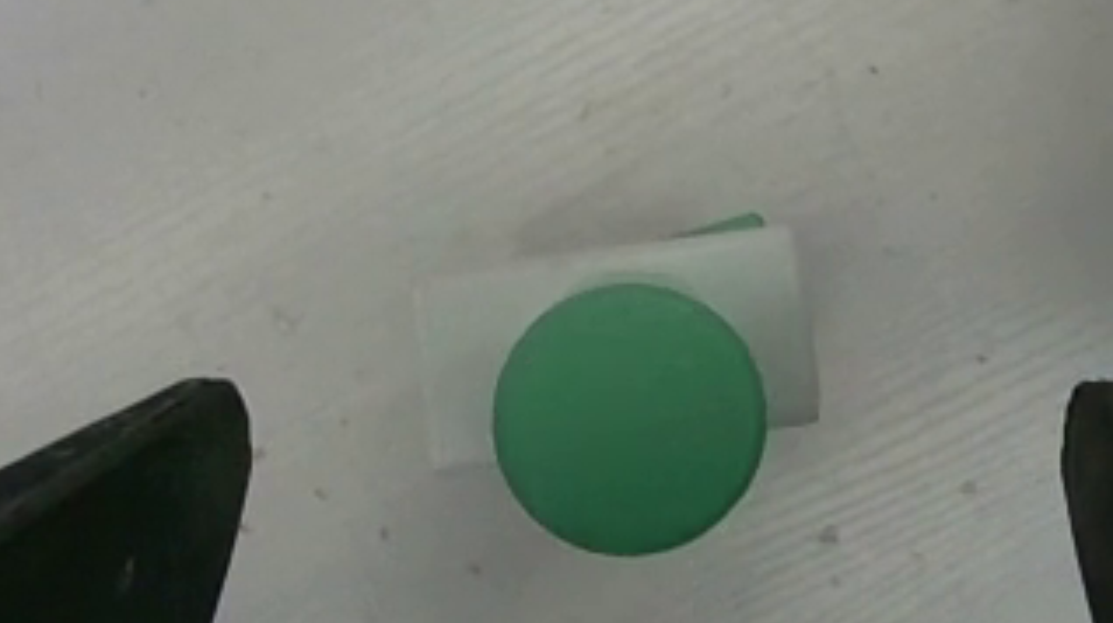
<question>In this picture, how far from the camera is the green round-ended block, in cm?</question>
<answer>17.3 centimeters</answer>
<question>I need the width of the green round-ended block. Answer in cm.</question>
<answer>3.4 centimeters</answer>
